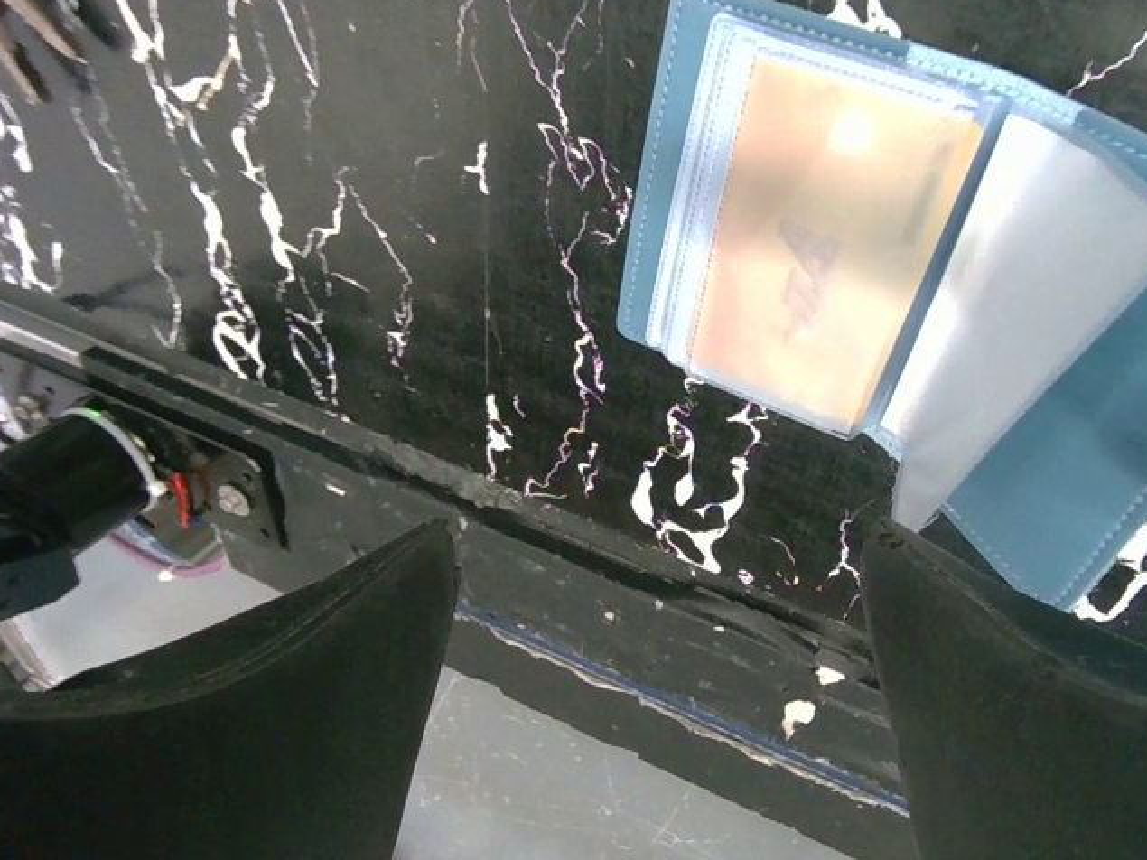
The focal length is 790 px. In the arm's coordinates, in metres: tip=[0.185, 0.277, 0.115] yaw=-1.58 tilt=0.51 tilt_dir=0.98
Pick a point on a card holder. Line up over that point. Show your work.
Card holder: pixel (1050, 355)
Spot straight below the gripper: (789, 340)
Gap right in the image ≈ 0.061 m
Gap up in the image ≈ 0.024 m
Image right, in the arm's axes = (cos(yaw), sin(yaw)) = (cos(-1.58), sin(-1.58)) = (-0.009, -1.000)
Image up, in the arm's axes = (-sin(yaw), cos(yaw)) = (1.000, -0.009)
Move = gap right * image right + gap up * image up = 0.061 * (-0.009, -1.000) + 0.024 * (1.000, -0.009) = (0.023, -0.061) m
New position = tip + move = (0.185, 0.277) + (0.023, -0.061) = (0.208, 0.216) m
Length of the move = sqrt(0.023^2 + (-0.061)^2) = 0.065 m
Lined up before moving (within 0.02 m)? 0.065 >= 0.02, so no
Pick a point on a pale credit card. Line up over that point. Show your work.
Pale credit card: pixel (853, 156)
Spot straight below the gripper: (789, 340)
Gap right in the image ≈ 0.011 m
Gap up in the image ≈ 0.050 m
Image right, in the arm's axes = (cos(yaw), sin(yaw)) = (cos(-1.58), sin(-1.58)) = (-0.009, -1.000)
Image up, in the arm's axes = (-sin(yaw), cos(yaw)) = (1.000, -0.009)
Move = gap right * image right + gap up * image up = 0.011 * (-0.009, -1.000) + 0.050 * (1.000, -0.009) = (0.050, -0.011) m
New position = tip + move = (0.185, 0.277) + (0.050, -0.011) = (0.235, 0.266) m
Length of the move = sqrt(0.050^2 + (-0.011)^2) = 0.051 m
Lined up before moving (within 0.02 m)? 0.051 >= 0.02, so no
